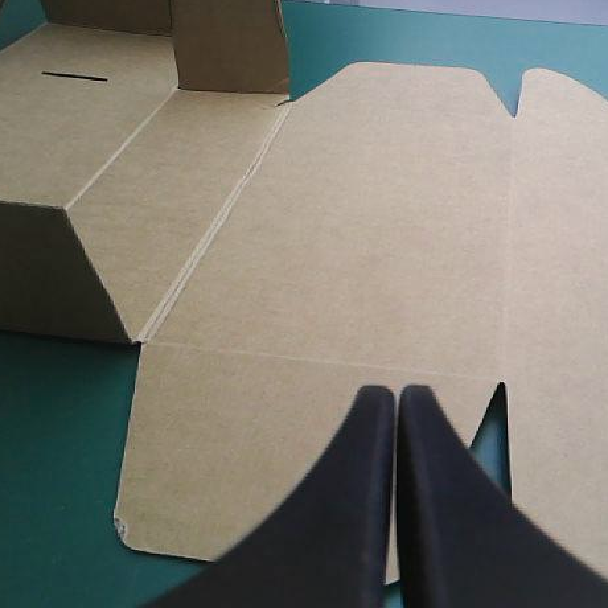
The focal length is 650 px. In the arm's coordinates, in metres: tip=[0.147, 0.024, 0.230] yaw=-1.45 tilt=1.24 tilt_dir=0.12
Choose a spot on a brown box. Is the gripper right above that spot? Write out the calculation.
Brown box: at (403, 226)
Going straight down, the gripper lands: below the picture
Gap right in the picture ~ 0.010 m
Gap up in the picture ~ 0.263 m
Picture right, in the arm's axes = (cos(yaw), sin(yaw)) = (cos(-1.45), sin(-1.45)) = (0.121, -0.993)
Picture up, in the arm's axes = (-sin(yaw), cos(yaw)) = (0.993, 0.121)
Move = gap right * picture right + gap up * picture up = 0.010 * (0.121, -0.993) + 0.263 * (0.993, 0.121) = (0.262, 0.022) m
New position = tip + move = (0.147, 0.024) + (0.262, 0.022) = (0.409, 0.046) m
Length of the move = sqrt(0.262**2 + 0.022**2) = 0.263 m
Lined up (within 0.02 m)? 0.263 >= 0.02, so no
